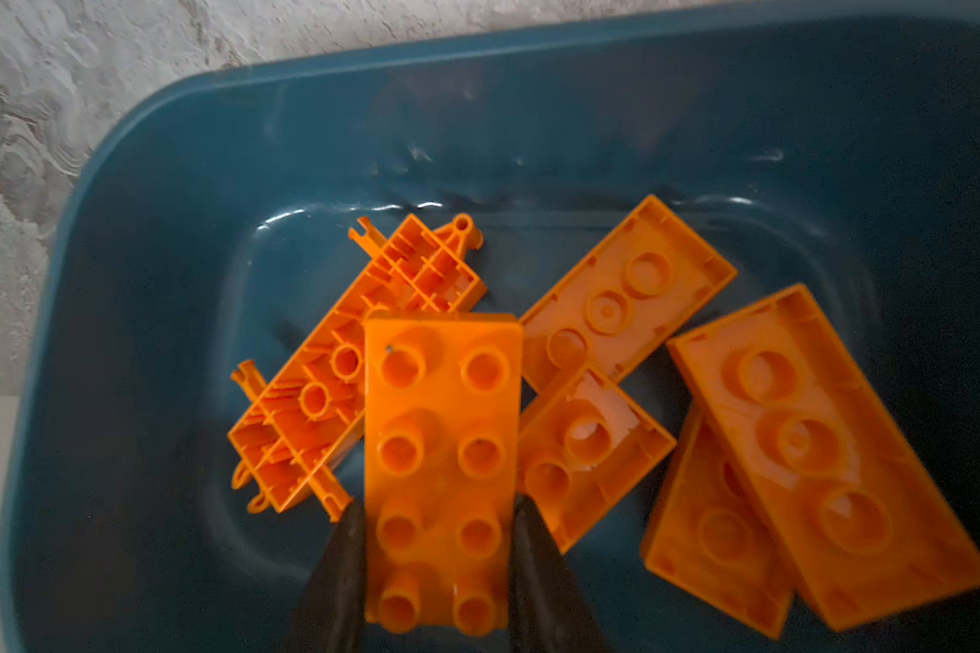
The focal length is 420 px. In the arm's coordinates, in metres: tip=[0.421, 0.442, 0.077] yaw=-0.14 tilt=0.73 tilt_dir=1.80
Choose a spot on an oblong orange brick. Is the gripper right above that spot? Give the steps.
Oblong orange brick: at (441, 436)
Spot straight below the gripper: (423, 523)
Offset right in the image ≈ 0.008 m
Offset up in the image ≈ 0.019 m
Image right, in the arm's axes = (cos(yaw), sin(yaw)) = (cos(-0.14), sin(-0.14)) = (0.990, -0.140)
Image up, in the arm's axes = (-sin(yaw), cos(yaw)) = (0.140, 0.990)
Move = offset right * image right + offset up * image up = 0.008 * (0.990, -0.140) + 0.019 * (0.140, 0.990) = (0.011, 0.018) m
Goal = tip + move = (0.421, 0.442) + (0.011, 0.018) = (0.432, 0.460) m
Distance to move = sqrt(0.011^2 + 0.018^2) = 0.021 m
Lined up (within 0.02 m)? 0.021 >= 0.02, so no
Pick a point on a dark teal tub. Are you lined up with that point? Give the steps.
Dark teal tub: at (147, 241)
Spot straight below the gripper: (423, 523)
Offset right in the image ≈ -0.101 m
Offset up in the image ≈ 0.074 m
Image right, in the arm's axes = (cos(yaw), sin(yaw)) = (cos(-0.14), sin(-0.14)) = (0.990, -0.140)
Image up, in the arm's axes = (-sin(yaw), cos(yaw)) = (0.140, 0.990)
Move = offset right * image right + offset up * image up = -0.101 * (0.990, -0.140) + 0.074 * (0.140, 0.990) = (-0.090, 0.087) m
Goal = tip + move = (0.421, 0.442) + (-0.090, 0.087) = (0.331, 0.529) m
Distance to move = sqrt((-0.090)^2 + 0.087^2) = 0.125 m
Lined up (within 0.02 m)? 0.125 >= 0.02, so no
